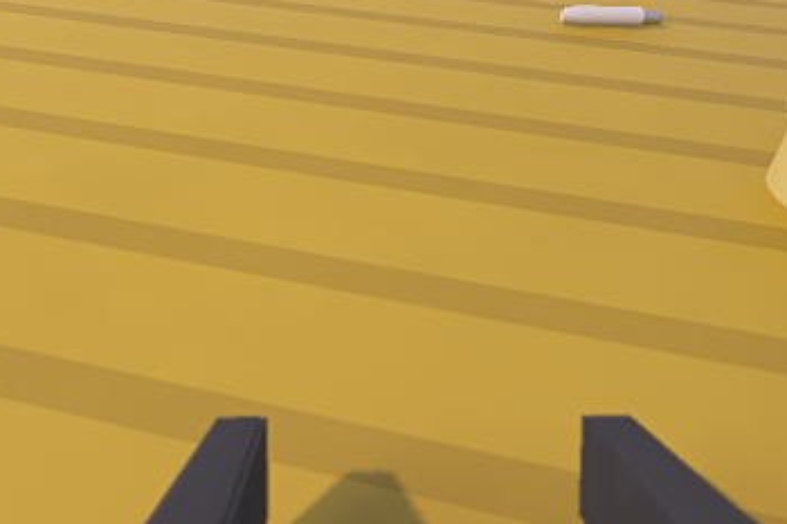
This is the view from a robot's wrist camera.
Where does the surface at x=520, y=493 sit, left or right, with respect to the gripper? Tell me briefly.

Right!

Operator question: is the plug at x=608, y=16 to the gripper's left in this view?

nope

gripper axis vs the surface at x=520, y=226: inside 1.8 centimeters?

nope

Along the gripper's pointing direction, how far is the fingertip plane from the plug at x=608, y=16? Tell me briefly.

21.8 centimeters.

